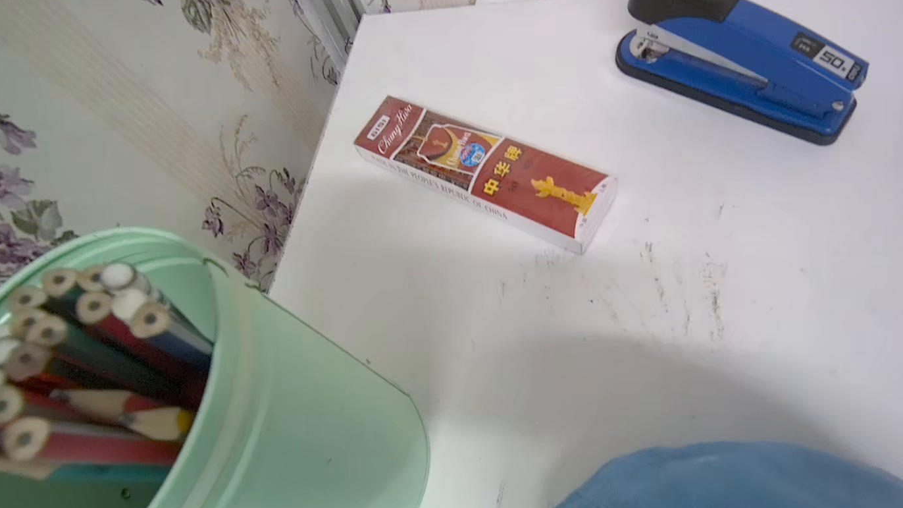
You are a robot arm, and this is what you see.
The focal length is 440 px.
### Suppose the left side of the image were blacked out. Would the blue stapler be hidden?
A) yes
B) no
B) no

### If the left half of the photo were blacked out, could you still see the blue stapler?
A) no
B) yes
B) yes

